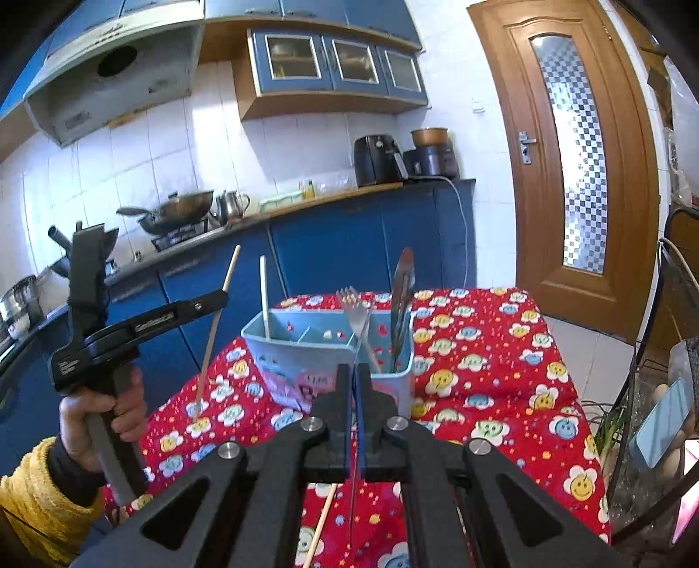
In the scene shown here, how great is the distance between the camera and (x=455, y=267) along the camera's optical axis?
1.46 metres

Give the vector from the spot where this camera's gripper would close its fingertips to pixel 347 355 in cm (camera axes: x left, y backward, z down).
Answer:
(0.3, -11.4, 1.1)

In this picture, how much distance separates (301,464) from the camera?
2.50 inches

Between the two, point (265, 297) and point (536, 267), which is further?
point (536, 267)

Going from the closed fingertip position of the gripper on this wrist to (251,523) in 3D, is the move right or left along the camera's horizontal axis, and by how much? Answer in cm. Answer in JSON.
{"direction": "left", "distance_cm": 2.3}

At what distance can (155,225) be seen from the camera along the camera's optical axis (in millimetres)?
714

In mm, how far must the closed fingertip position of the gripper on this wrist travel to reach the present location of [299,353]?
144

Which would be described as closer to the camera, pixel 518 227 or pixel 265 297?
pixel 265 297

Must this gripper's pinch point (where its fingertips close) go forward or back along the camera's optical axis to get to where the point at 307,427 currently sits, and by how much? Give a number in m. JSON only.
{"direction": "back", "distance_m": 0.053}

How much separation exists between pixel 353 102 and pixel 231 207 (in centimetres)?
86.7

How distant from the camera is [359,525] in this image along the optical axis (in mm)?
168

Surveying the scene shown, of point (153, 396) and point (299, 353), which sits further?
point (153, 396)

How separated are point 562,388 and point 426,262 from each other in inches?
43.67

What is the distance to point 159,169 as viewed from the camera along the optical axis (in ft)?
2.92

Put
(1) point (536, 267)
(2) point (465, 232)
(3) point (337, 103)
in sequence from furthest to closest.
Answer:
(2) point (465, 232) > (1) point (536, 267) > (3) point (337, 103)

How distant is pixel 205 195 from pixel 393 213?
0.76 meters

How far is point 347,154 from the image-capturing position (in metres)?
1.42

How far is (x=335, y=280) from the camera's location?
3.295 feet

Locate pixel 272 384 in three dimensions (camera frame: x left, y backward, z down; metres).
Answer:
(0.095, -0.307, 0.098)

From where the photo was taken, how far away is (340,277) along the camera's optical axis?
1.02 metres

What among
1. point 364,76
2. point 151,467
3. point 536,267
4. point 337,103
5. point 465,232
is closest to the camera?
point 151,467

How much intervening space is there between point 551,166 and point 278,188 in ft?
4.67

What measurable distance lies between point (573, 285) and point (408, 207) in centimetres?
100.5

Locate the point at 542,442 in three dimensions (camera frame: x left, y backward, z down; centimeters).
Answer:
(-19.0, -18.8, 13.8)

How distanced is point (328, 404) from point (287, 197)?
50.42 inches

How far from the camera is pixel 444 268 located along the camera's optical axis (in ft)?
4.58

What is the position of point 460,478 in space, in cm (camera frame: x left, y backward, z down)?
(-3.2, -6.1, 5.1)
